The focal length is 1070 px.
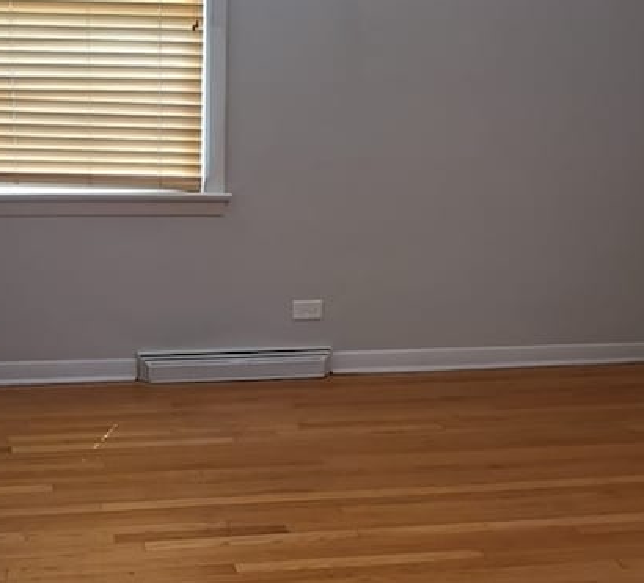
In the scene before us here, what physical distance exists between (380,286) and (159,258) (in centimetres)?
100

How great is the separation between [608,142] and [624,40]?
0.44 metres

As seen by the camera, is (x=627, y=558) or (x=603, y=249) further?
(x=603, y=249)

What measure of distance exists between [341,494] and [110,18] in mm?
2152

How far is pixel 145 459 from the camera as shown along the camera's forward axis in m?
3.71

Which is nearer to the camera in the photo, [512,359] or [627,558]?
[627,558]

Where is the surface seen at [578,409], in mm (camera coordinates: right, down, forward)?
(1061, 489, 4463)

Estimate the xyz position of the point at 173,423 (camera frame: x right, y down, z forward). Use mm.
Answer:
(-575, 511, 4088)

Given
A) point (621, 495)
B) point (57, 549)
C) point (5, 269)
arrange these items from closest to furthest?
point (57, 549) < point (621, 495) < point (5, 269)

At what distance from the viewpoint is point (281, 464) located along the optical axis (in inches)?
147

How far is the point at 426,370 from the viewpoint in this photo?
4.89 metres

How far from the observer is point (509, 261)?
4.90m

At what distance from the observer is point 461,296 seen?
4881 mm

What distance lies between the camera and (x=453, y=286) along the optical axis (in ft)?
16.0

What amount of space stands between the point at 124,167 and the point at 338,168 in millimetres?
911

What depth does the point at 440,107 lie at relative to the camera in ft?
15.3

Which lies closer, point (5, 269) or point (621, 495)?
point (621, 495)

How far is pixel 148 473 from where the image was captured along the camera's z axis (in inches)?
141

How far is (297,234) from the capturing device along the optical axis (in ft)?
15.3

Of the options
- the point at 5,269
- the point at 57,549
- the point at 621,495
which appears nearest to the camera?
the point at 57,549

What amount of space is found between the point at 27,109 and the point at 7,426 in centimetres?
130

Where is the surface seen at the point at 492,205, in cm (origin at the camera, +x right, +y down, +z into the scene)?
(75, -38, 482)

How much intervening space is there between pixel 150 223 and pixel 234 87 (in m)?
0.67
